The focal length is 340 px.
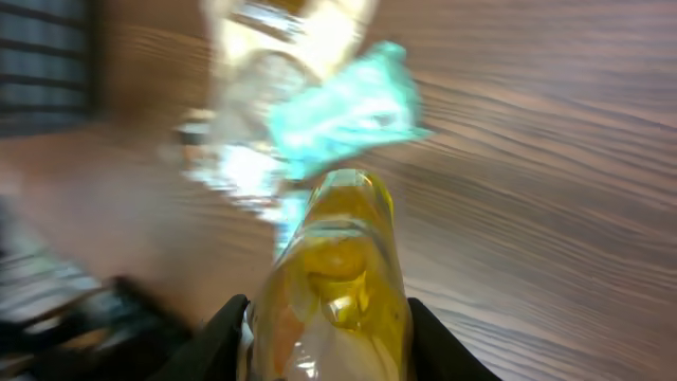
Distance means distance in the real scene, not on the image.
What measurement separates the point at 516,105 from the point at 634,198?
3.66 inches

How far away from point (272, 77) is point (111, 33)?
306 millimetres

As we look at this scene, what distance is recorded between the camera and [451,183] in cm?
26.9

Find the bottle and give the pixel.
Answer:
(333, 275)

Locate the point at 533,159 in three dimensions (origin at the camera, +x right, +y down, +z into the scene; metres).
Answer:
(0.139, -0.021, 0.239)

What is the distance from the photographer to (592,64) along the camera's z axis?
0.709 ft

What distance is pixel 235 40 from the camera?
298mm

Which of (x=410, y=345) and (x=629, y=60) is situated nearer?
(x=410, y=345)

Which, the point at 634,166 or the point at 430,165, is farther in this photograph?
the point at 430,165

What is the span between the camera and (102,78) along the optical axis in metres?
0.46

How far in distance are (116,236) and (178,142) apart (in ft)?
0.92

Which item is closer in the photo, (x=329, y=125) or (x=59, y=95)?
(x=329, y=125)

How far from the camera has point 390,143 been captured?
28.9 cm

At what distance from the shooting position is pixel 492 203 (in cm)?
25.7

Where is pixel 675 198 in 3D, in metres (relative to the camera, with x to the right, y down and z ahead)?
(0.206, 0.006, 0.206)

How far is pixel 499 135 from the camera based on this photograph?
0.25m

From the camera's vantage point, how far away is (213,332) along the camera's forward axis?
0.07 meters

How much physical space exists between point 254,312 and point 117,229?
0.53 m
